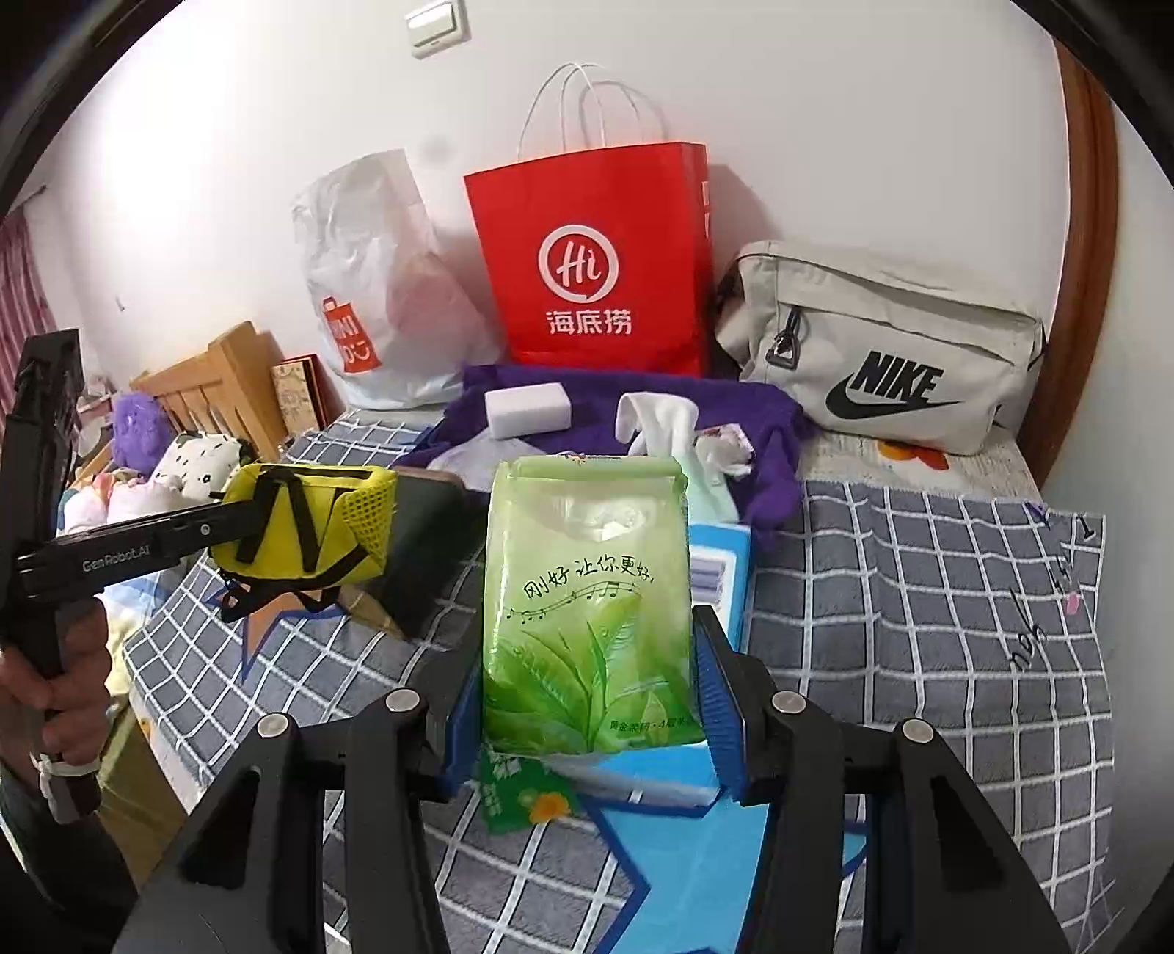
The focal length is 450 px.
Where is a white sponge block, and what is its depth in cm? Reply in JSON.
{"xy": [536, 409], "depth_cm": 42.7}
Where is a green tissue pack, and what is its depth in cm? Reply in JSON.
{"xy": [588, 637], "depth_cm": 9.5}
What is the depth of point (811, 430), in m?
0.412
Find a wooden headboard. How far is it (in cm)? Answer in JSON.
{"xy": [218, 392], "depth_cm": 85.4}
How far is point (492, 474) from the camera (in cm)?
40.0
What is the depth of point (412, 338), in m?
0.450
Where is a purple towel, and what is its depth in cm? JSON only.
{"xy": [768, 415], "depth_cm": 38.4}
